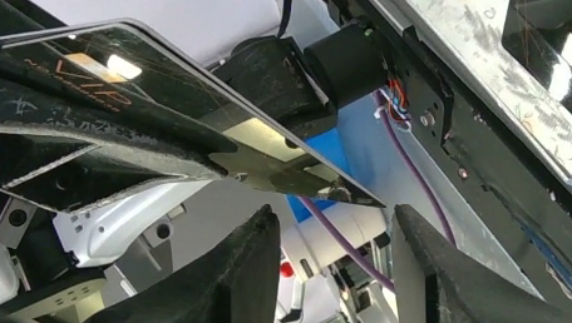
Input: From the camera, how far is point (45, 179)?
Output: about 19.1 cm
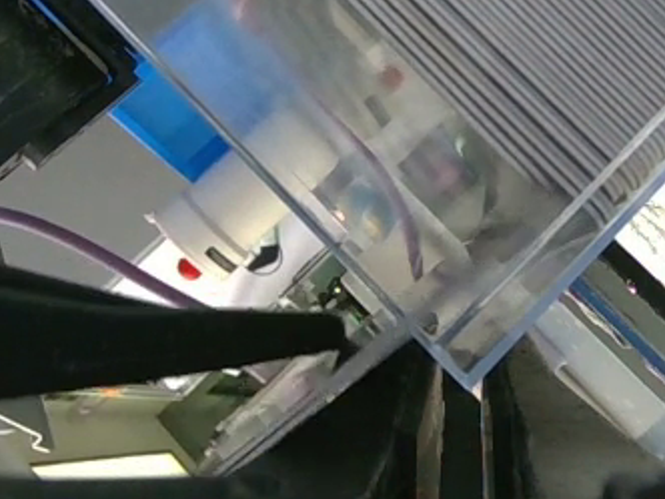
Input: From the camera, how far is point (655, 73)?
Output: about 8.3 cm
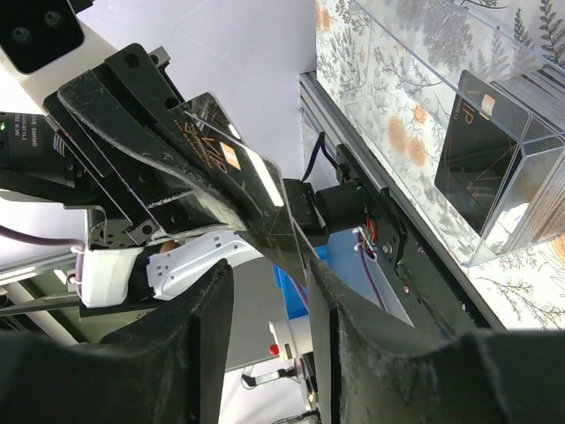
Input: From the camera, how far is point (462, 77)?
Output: about 22.2 cm
